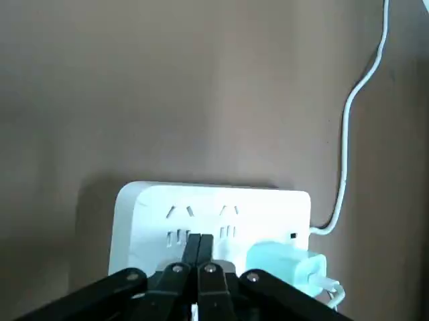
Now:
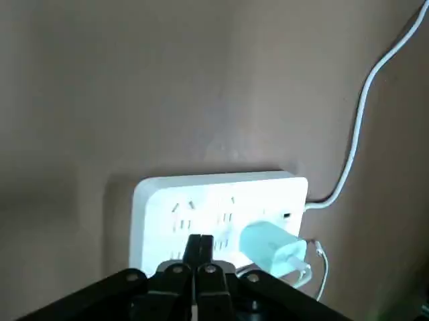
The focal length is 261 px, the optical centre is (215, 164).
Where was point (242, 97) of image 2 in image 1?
[236, 104]
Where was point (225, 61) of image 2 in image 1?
[217, 65]
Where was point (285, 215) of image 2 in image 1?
[291, 235]
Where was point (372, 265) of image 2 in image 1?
[380, 311]
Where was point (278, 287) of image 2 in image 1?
on the gripper
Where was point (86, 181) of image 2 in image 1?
[58, 178]
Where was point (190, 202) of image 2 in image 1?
[188, 207]
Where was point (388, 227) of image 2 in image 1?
[387, 264]
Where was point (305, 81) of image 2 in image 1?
[293, 98]
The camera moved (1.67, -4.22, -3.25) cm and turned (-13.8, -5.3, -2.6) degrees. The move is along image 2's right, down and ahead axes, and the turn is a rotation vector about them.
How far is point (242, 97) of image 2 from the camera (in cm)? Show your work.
Same point in image 1: (236, 104)
Lens distortion: small
Without the rotation = (236, 104) rotated by (13.8, 5.3, 2.6) degrees = (268, 33)
Parallax in y = 33 - 97 = -64 px
Pixels from centre = 33 - 164 = -131 px
Depth = (focal length * move down - pixels from centre * move ahead) / parallax = (261 * (-4.22) - (-131) * (-3.25)) / (-64) = (-1101.42 - 425.75) / (-64) = -1527.17 / (-64) = 23.9 cm
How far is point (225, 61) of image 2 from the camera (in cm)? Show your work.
Same point in image 1: (217, 65)
Lens distortion: small
Without the rotation = (217, 65) rotated by (13.8, 5.3, 2.6) degrees = (250, -16)
Parallax in y = -16 - 61 = -77 px
Pixels from centre = -16 - 164 = -180 px
Depth = (focal length * move down - pixels from centre * move ahead) / parallax = (261 * (-4.22) - (-180) * (-3.25)) / (-77) = (-1101.42 - 585) / (-77) = -1686.42 / (-77) = 21.9 cm
